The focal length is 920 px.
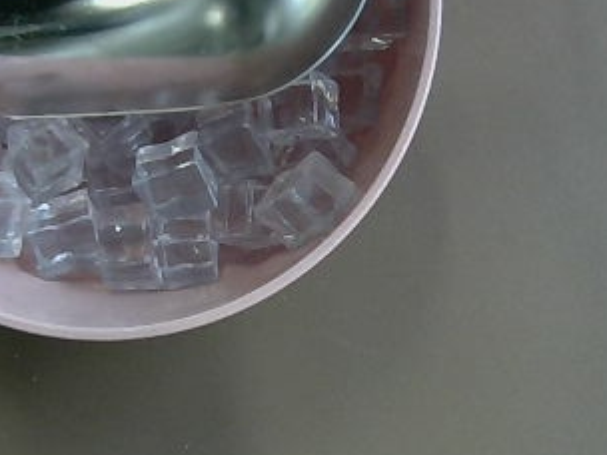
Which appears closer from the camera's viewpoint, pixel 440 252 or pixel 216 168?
pixel 216 168

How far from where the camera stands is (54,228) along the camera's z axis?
328 millimetres

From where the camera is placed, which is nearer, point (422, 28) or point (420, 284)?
point (422, 28)

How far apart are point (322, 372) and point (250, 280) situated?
0.256 ft

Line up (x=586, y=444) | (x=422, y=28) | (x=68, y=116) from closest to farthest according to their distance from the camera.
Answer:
(x=422, y=28), (x=68, y=116), (x=586, y=444)

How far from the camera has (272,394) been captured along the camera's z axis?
0.367 metres

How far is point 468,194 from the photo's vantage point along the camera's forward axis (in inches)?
14.61

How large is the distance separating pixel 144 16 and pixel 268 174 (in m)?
0.067

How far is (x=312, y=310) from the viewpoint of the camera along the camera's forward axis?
370 millimetres

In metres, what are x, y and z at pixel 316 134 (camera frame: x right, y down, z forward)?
(0.004, -0.032, 0.319)

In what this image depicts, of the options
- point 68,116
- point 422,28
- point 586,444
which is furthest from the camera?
point 586,444

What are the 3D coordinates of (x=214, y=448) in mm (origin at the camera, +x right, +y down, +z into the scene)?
(-36, 89, 366)

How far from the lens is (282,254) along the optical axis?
31.7 centimetres

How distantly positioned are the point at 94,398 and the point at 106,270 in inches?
2.62

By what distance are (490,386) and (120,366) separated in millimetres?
149

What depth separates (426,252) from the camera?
37.0 cm

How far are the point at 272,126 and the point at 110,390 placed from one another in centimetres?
13.2

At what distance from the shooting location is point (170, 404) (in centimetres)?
36.9

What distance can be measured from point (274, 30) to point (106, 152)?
8.0cm

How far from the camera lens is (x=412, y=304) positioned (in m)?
0.368

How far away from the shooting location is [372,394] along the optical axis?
365 millimetres

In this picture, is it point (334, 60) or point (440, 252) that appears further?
point (440, 252)

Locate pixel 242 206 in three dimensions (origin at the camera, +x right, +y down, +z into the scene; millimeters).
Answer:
(-21, -7, 323)
